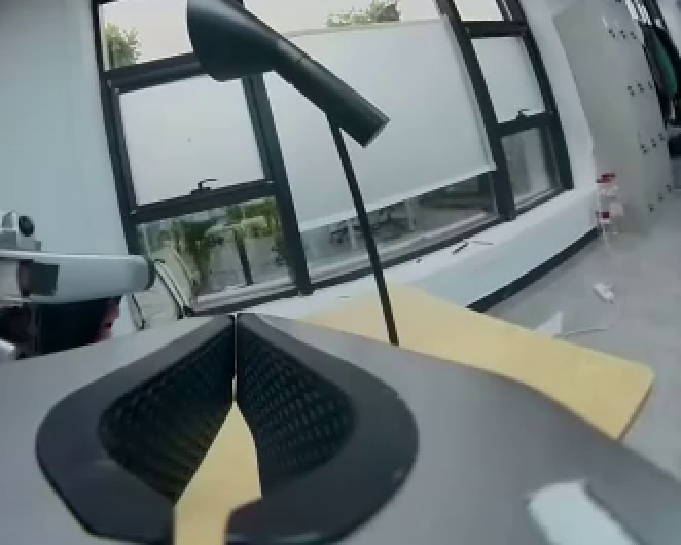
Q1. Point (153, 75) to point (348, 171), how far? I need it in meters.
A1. My estimate is 1.654 m.

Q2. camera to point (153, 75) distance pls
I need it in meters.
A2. It's 1.254 m away.

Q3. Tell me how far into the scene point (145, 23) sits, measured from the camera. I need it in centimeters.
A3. The depth is 118.8 cm.

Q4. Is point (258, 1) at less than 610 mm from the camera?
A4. nope

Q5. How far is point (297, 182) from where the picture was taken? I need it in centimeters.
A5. About 178.3 cm from the camera.

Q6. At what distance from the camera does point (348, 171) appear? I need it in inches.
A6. It's about 14.2 in away.

